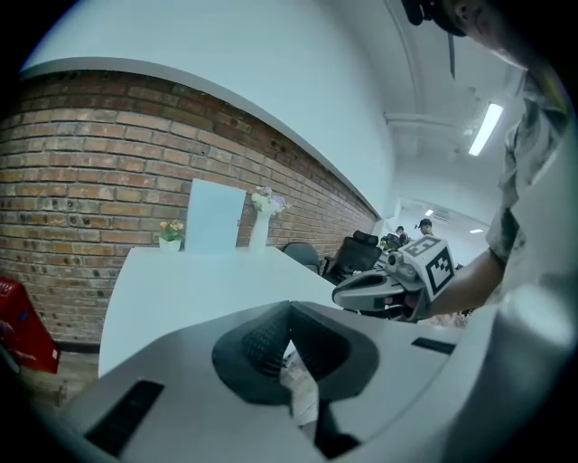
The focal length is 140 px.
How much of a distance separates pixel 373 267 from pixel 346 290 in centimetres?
166.4

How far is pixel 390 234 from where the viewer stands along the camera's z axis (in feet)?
9.881

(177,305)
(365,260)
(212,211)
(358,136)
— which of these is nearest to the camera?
(177,305)

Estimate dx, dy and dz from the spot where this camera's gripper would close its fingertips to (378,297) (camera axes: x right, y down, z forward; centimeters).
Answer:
(12.2, 3.9, 5.5)

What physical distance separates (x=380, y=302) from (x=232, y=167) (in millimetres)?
745

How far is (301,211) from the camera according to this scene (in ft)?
3.477

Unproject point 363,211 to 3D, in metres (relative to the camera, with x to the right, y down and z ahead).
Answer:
(1.260, -0.377, 2.123)

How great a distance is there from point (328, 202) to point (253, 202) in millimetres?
839

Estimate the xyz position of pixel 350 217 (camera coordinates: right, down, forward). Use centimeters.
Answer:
(86.2, -22.2, 179.4)

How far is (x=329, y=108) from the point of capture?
2.355ft

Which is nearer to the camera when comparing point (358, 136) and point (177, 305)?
point (177, 305)

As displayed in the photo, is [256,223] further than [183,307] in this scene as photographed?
Yes

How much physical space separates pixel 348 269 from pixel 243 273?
4.669 feet

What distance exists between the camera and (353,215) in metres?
1.857

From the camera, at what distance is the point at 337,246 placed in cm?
177.0

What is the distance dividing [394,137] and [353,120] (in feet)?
7.130

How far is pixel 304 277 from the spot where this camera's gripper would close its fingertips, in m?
0.565

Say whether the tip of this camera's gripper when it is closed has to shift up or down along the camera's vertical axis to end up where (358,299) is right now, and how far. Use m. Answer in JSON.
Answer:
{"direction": "down", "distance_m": 0.043}

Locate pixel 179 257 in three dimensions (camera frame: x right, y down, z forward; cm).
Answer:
(-45.8, 10.0, 47.9)

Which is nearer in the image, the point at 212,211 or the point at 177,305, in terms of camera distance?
the point at 177,305

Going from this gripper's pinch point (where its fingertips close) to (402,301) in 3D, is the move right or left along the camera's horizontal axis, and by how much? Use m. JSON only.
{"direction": "right", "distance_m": 0.168}

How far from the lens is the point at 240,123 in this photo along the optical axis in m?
0.551

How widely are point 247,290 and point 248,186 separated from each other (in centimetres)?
53.0

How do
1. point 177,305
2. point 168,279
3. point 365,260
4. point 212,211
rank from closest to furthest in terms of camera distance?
point 177,305, point 168,279, point 212,211, point 365,260

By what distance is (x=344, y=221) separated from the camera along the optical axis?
1686 mm

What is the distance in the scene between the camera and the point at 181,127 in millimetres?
394

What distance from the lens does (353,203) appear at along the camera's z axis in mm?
1724
